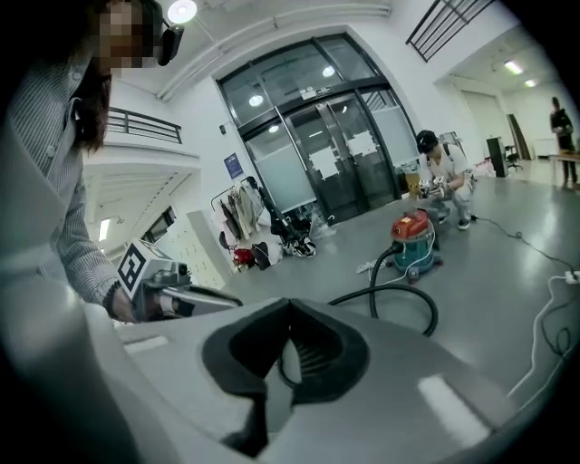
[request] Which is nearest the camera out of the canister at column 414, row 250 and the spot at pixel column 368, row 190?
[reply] the canister at column 414, row 250
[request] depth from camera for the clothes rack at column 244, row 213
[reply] approx. 223 centimeters
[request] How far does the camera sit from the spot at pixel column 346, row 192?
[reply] approx. 263 centimeters
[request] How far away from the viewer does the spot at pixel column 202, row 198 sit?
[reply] approx. 274 centimeters
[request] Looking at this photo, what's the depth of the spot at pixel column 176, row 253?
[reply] approx. 380 centimeters
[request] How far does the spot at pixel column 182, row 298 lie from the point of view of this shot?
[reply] approx. 14 centimeters
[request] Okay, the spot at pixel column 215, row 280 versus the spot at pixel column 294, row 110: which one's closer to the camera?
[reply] the spot at pixel column 294, row 110
